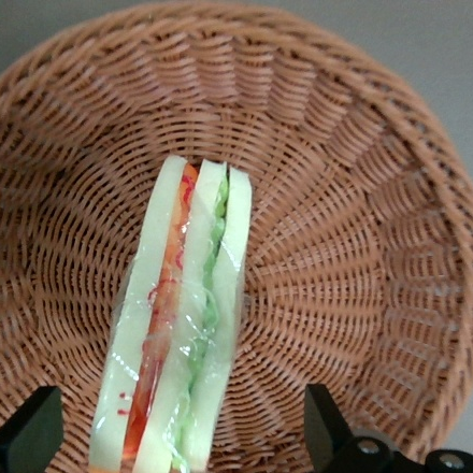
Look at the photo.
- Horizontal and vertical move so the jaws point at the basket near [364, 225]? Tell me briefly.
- 85 mm to the right and 61 mm up, roughly.
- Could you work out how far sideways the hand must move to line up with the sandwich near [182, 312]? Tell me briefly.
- Roughly 11 mm to the left for the sandwich near [182, 312].
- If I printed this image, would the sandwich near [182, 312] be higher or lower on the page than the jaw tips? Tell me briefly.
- The sandwich near [182, 312] is higher in the image.
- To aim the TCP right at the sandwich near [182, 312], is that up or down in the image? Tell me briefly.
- Up.
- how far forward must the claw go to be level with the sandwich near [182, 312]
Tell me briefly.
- 11 mm from the fingertips.
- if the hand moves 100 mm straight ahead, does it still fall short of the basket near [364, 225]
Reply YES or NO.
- NO
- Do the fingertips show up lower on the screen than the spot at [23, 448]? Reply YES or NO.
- NO.
